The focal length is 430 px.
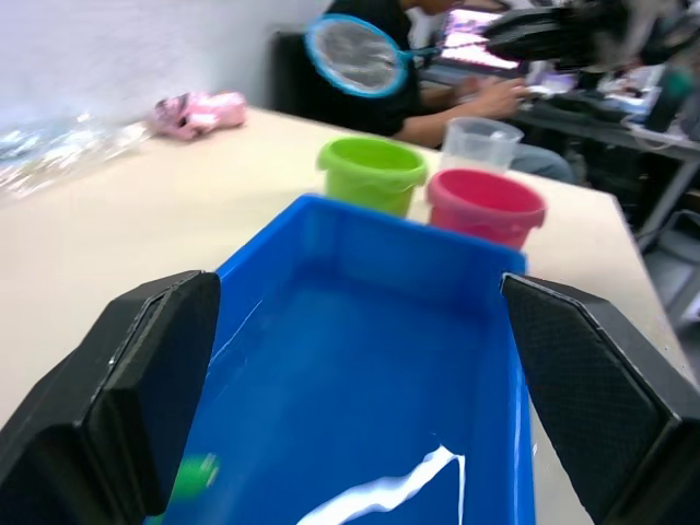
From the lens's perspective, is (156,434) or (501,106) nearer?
(156,434)

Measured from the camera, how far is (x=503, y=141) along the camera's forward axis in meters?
0.539

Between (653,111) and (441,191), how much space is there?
3.884ft

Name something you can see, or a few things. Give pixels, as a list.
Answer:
- person [377, 109]

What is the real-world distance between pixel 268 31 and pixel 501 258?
90.0cm

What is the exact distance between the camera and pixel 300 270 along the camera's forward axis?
38.6 centimetres

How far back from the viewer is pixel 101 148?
59.2cm

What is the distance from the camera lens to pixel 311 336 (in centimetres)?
32.7

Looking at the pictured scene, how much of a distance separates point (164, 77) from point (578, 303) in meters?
0.871

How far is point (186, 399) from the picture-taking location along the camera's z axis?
77 mm

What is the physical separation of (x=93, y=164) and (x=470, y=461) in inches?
22.43

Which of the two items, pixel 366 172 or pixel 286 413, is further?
pixel 366 172

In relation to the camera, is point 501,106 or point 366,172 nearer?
point 366,172

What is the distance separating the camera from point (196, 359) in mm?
83

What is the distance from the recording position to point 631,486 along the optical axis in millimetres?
62

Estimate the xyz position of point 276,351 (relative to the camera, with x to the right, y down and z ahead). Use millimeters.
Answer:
(-50, 64, 309)

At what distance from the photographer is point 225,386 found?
10.81 inches

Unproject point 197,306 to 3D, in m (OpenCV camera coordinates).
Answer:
(-0.029, 0.009, 0.083)
